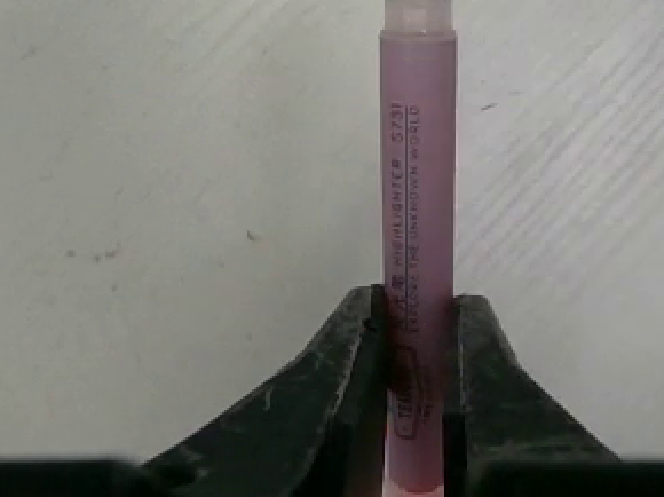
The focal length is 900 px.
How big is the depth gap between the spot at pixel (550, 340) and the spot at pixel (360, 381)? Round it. 0.12 m
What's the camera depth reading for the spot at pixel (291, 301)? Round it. 0.22 m
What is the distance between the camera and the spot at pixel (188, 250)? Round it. 0.22 m
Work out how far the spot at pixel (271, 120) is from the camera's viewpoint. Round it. 0.21 m
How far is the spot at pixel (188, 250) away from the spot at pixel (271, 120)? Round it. 0.04 m
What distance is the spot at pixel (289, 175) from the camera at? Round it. 0.21 m
